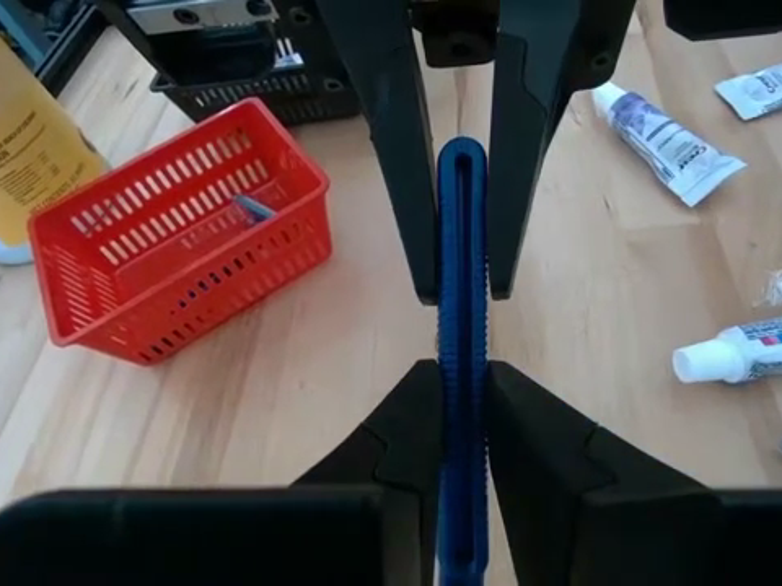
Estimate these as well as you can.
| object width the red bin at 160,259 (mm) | 152 |
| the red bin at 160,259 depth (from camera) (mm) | 341 |
